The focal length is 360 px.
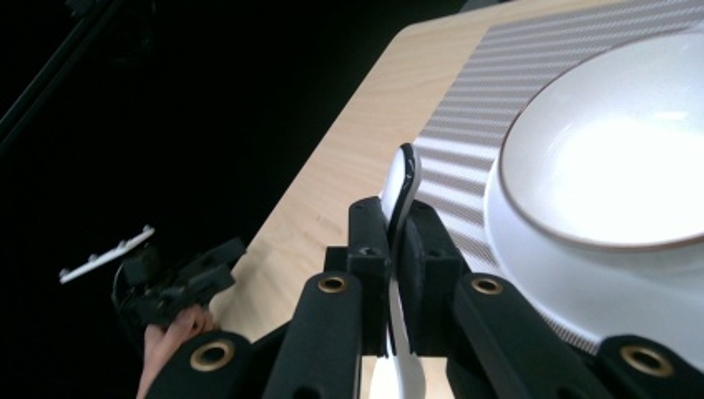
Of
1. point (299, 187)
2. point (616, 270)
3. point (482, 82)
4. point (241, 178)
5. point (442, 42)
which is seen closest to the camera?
point (616, 270)

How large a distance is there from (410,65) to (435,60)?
4.2 centimetres

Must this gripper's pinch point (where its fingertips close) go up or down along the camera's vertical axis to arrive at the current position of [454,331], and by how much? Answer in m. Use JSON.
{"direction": "down", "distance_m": 0.020}

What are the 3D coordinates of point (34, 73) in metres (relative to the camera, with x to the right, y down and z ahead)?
(-0.686, -0.270, 0.775)

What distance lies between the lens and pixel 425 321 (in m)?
0.075

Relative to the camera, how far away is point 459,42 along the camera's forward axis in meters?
0.423

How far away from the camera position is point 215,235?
3.516 ft

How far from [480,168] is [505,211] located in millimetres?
64

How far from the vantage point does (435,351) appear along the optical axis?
0.253 ft

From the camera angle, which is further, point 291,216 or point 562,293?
point 291,216

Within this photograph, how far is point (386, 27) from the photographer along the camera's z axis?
1206mm

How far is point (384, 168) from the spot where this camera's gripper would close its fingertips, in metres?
0.283

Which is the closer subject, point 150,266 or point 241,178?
point 150,266

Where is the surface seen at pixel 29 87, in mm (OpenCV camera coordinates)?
(-694, -241, 773)

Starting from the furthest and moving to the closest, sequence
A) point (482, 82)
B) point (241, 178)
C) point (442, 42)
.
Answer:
point (241, 178), point (442, 42), point (482, 82)

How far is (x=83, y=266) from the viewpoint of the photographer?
1.184ft

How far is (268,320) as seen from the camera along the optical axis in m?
0.392

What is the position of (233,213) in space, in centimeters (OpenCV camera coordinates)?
(-35.6, 4.3, 108.9)

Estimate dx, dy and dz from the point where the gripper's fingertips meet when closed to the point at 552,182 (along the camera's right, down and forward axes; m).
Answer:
(0.098, -0.016, 0.079)

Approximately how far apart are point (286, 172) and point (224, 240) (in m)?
0.280

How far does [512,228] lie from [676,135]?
0.313 feet

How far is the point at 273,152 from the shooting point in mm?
1108

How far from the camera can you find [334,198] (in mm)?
428

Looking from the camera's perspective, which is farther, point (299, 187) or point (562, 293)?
point (299, 187)

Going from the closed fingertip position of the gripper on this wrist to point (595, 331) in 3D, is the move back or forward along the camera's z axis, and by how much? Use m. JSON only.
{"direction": "forward", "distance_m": 0.061}

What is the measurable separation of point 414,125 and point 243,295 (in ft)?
0.965

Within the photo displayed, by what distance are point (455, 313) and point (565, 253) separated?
17.8 cm
